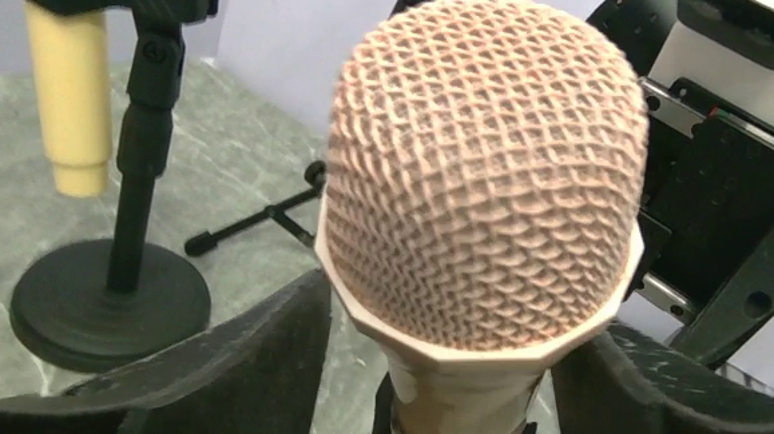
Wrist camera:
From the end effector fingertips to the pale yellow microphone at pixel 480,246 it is 8 centimeters.
